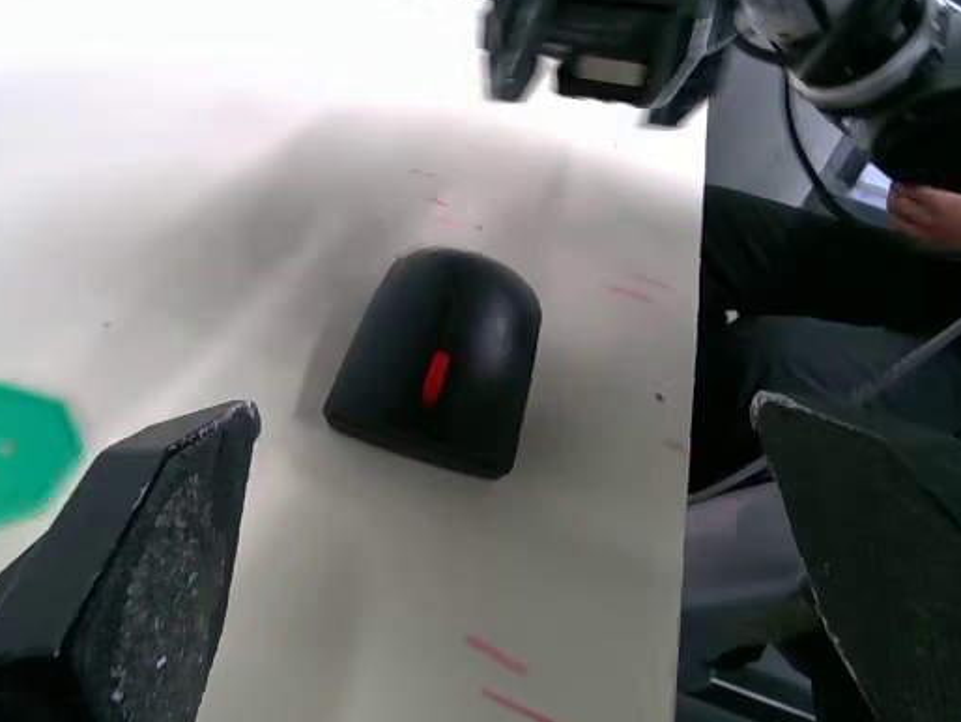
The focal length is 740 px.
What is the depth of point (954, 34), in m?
0.33
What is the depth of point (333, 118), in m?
0.40
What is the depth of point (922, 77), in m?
0.33
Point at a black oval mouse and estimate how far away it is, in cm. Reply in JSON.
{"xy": [430, 386], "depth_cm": 21.7}
